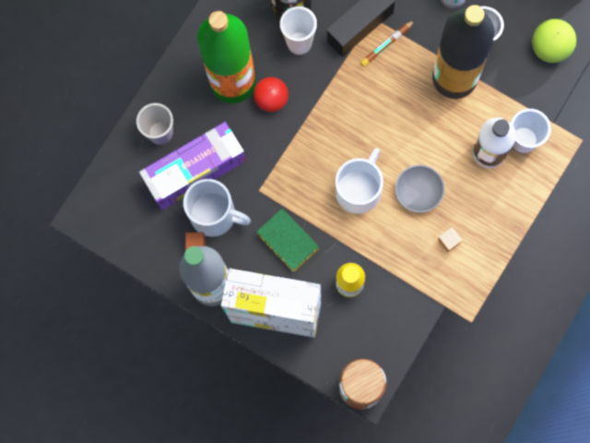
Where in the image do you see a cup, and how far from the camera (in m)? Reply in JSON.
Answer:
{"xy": [530, 130], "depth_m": 2.188}

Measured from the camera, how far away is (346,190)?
2.173 meters

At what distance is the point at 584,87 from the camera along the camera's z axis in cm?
304.4

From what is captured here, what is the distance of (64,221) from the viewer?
7.159 ft

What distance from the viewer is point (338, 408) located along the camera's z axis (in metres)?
2.880

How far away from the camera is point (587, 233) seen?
295.8 centimetres

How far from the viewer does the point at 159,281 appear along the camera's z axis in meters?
2.152

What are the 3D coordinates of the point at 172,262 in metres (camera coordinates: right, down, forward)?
(-0.229, 0.077, 2.159)

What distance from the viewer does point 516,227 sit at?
2152mm

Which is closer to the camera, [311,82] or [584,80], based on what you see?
[311,82]

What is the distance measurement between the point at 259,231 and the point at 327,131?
23.7 centimetres

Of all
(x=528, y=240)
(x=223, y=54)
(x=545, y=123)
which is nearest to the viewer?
(x=223, y=54)

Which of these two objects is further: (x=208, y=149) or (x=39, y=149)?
(x=39, y=149)

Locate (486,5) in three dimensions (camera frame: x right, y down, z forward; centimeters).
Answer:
(37.4, -42.1, 225.2)

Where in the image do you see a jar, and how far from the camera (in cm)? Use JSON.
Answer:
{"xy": [362, 384], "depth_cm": 198.0}

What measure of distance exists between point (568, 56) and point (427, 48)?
268 millimetres

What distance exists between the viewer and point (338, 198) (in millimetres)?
2143

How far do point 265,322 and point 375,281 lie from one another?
236 mm

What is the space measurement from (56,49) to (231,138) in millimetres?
1150
